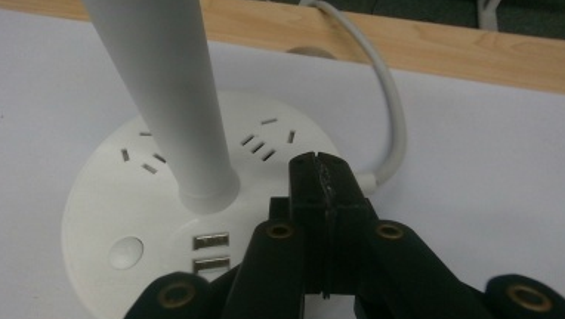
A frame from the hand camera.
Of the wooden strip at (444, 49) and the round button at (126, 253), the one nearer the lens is the round button.
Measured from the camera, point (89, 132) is 18.5 centimetres away.
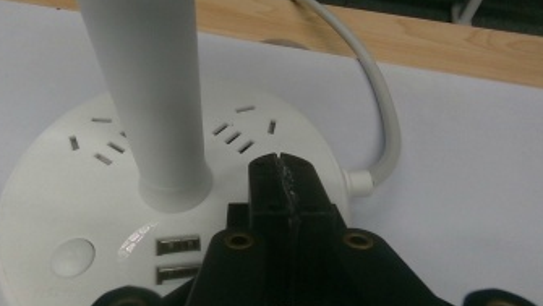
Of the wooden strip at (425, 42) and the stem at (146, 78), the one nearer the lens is the stem.
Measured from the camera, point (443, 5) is 167.6 centimetres away.
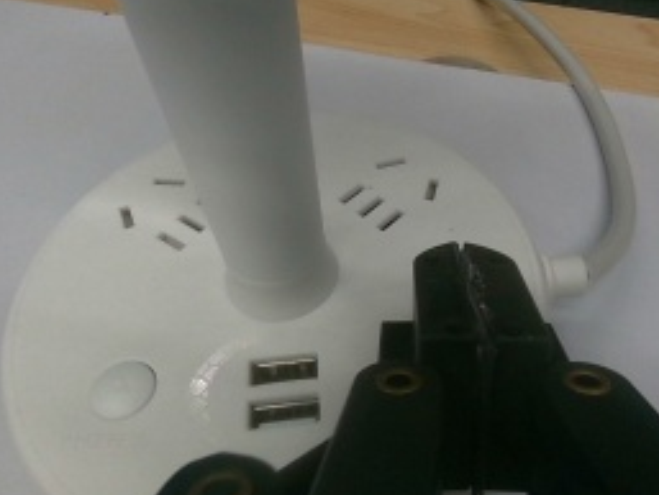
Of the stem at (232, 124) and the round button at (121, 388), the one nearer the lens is the stem.
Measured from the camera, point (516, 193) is 17.5 centimetres away.
